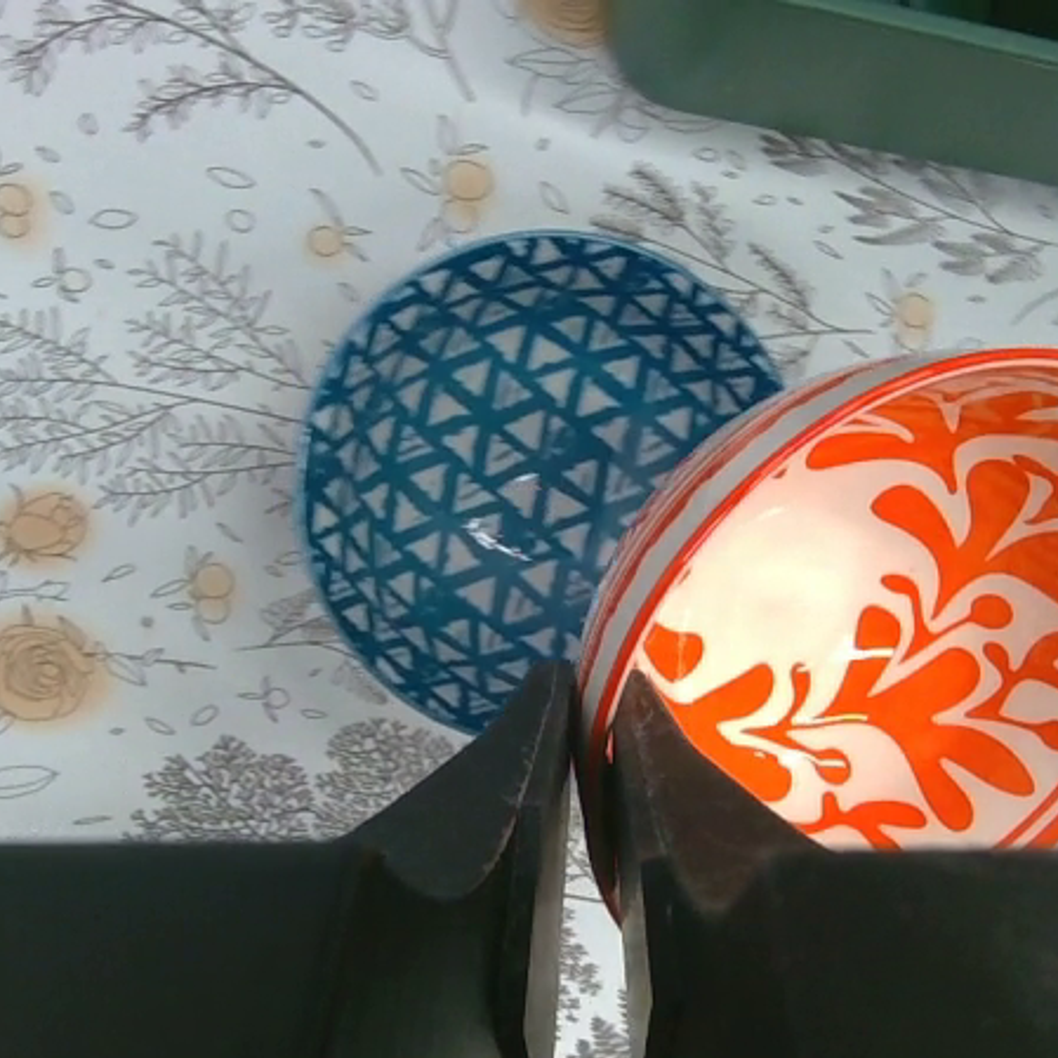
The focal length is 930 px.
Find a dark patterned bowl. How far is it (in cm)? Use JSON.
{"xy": [500, 413], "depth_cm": 25.0}
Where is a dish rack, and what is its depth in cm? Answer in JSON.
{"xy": [1049, 93], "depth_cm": 21.2}
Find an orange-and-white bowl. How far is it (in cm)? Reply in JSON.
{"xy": [917, 594], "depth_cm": 18.2}
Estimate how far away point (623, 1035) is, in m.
0.286
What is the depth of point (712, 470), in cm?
11.9
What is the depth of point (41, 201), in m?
0.236
